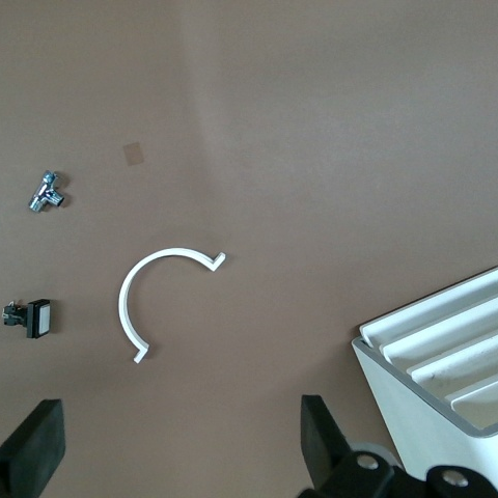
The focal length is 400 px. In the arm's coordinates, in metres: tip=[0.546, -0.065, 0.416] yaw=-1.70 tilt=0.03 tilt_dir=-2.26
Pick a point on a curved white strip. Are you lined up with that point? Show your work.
Curved white strip: pixel (177, 251)
Where the gripper would land: (195, 266)
Gap right in the picture ≈ -0.025 m
Gap up in the picture ≈ 0.023 m
Picture right, in the arm's axes = (cos(yaw), sin(yaw)) = (cos(-1.70), sin(-1.70)) = (-0.129, -0.992)
Picture up, in the arm's axes = (-sin(yaw), cos(yaw)) = (0.992, -0.129)
Move = gap right * picture right + gap up * picture up = -0.025 * (-0.129, -0.992) + 0.023 * (0.992, -0.129) = (0.026, 0.022) m
Target = tip + move = (0.546, -0.065) + (0.026, 0.022) = (0.572, -0.043) m
Length of the move = sqrt(0.026^2 + 0.022^2) = 0.034 m
Lined up (within 0.02 m)? 0.034 >= 0.02, so no
